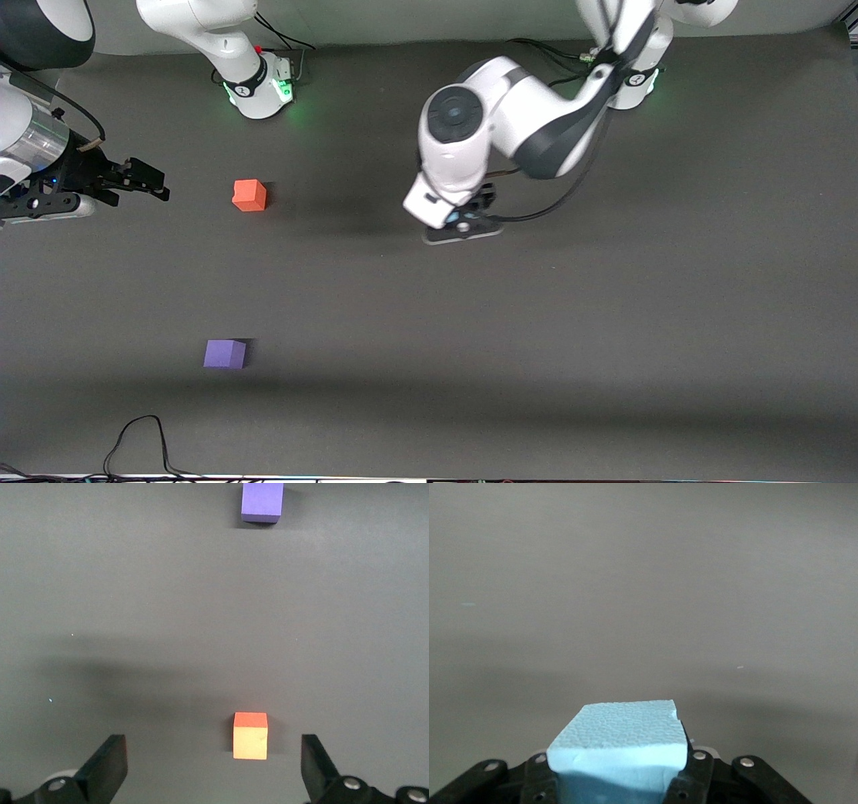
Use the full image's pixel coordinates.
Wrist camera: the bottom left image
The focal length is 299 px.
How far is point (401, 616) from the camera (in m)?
0.522
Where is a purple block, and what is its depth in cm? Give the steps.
Position in the image: (261, 494)
Endpoints: (242, 496), (282, 499)
Size in pixels = sqrt((282 - 242)^2 + (499 - 496)^2) = 40 px
Real size: about 6.1 cm
Distance = focal length * real size / size in pixels = 299 * 6.1 / 40 = 45.6 cm
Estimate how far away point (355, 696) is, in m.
0.555
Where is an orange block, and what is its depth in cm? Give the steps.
Position in the image: (251, 735)
Endpoints: (250, 712), (250, 759)
Size in pixels = 759 - 712 = 47 px
Real size: about 8.3 cm
Distance = focal length * real size / size in pixels = 299 * 8.3 / 47 = 52.8 cm
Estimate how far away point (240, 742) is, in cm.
52.7
